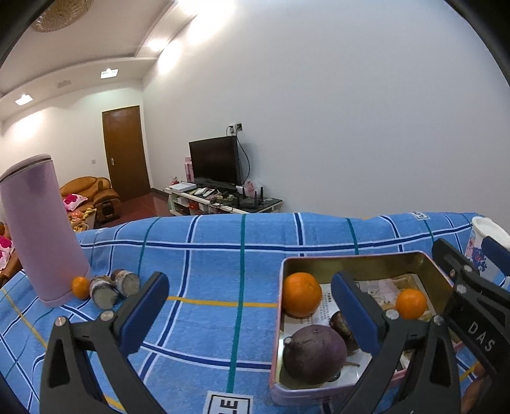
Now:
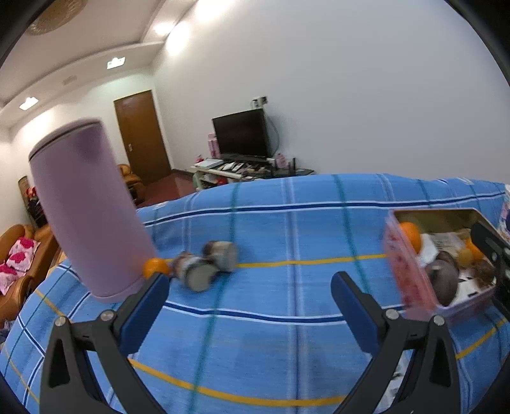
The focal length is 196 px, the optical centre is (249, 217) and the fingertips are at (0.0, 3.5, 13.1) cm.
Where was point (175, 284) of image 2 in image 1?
[91, 301]
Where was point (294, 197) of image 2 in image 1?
[195, 236]
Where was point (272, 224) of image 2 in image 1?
[172, 261]
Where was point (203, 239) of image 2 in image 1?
[117, 266]
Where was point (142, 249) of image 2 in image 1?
[74, 268]
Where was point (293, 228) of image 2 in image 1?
[188, 267]
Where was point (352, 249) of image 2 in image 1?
[240, 294]
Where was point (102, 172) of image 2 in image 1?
[45, 204]
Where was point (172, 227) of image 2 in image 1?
[103, 251]
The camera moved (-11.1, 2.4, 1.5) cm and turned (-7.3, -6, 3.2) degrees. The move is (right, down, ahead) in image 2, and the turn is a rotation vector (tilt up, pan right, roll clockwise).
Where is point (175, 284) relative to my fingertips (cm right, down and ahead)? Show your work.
Same point in image 1: (91, 301)
Lens distortion: too large to triangulate
Depth ≈ 21.8 cm
Right of the camera ≈ -9.1 cm
Down from the camera ≈ 8.2 cm
From the fingertips = (right, down, depth) − fingertips = (-9.1, 8.2, 21.8) − (0.0, 3.5, 13.1) = (-9.1, 4.7, 8.7) cm
Between the fingers? no
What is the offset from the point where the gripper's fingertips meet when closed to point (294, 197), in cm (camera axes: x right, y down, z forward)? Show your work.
Same point in image 1: (195, 236)
Lens distortion: small
With the camera's turn undone = (195, 236) rotated by (7.3, 6, -3.2) degrees = (217, 213)
Parallax in x = 217 − 294 = -77 px
Pixels from centre = 217 − 249 = -32 px
Depth = (focal length × move right − pixels from centre × move ahead) ÷ parallax = (196 × (-11.1) − (-32) × 1.5) ÷ (-77) = (-2175.6 − (-48)) ÷ (-77) = -2127.6 ÷ (-77) = 27.6 cm
Right of the camera ≈ 6.6 cm
Down from the camera ≈ -3.0 cm
From the fingertips = (right, down, depth) − fingertips = (6.6, -3.0, 27.6) − (0.0, 3.5, 13.1) = (6.6, -6.5, 14.5) cm
Between the fingers? no
